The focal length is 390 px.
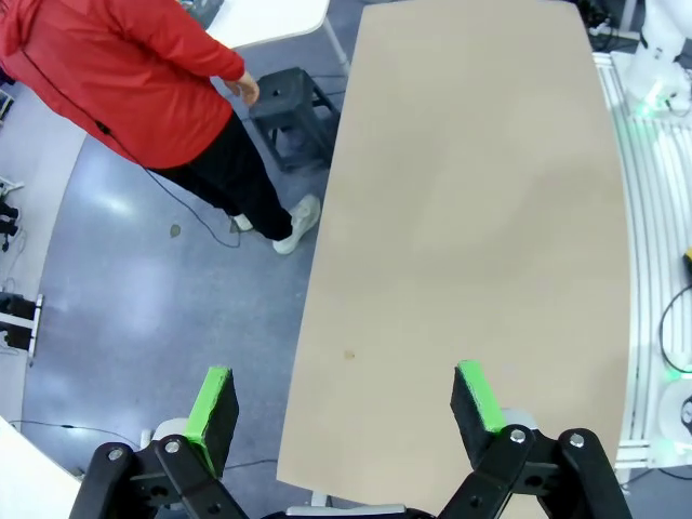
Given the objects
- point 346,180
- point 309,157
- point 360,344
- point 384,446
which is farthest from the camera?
point 309,157

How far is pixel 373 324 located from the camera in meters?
0.69

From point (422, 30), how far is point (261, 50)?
1.93 m

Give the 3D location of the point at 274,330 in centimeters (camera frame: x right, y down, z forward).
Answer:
(-31.9, 28.9, 174.7)

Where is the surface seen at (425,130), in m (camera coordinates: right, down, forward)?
(0.169, -0.284, 0.772)

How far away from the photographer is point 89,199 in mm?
2546

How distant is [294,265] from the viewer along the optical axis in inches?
71.10

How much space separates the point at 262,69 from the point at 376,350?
2.25 meters

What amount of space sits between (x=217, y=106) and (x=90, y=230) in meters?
2.10

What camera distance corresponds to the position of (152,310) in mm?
2013

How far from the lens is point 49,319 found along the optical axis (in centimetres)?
235.2

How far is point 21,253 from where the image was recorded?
243.4 cm

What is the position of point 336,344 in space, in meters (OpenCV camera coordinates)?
(-0.014, 0.140, 0.699)

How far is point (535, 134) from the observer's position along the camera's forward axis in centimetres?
69.3

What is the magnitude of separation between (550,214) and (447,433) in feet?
1.40

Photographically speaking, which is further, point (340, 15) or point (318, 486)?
point (340, 15)

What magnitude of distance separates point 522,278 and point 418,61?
56.2 centimetres

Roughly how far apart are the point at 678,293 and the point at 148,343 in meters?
2.28

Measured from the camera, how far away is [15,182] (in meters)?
2.36

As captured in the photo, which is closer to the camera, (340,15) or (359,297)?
(359,297)

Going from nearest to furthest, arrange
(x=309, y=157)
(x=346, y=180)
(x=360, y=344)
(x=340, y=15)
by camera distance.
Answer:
(x=360, y=344) < (x=346, y=180) < (x=309, y=157) < (x=340, y=15)

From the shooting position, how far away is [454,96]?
2.539ft

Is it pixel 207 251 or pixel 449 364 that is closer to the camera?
pixel 449 364
